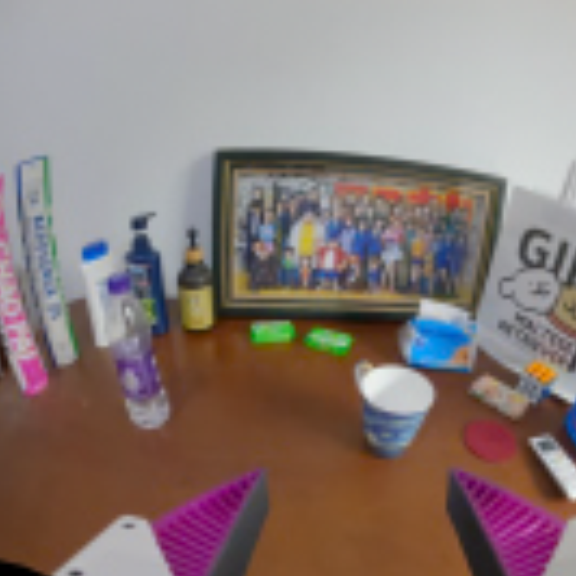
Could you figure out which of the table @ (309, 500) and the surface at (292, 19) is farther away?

Probably the surface at (292, 19).

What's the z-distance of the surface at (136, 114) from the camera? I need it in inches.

Approximately 28.1 inches.

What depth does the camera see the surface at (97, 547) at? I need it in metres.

Depth: 0.074 metres.

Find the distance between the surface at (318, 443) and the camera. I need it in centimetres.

It's roughly 50.3 centimetres from the lens.

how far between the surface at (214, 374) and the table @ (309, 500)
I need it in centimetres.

Roughly 29.2 centimetres.

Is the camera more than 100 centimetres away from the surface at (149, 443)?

No.

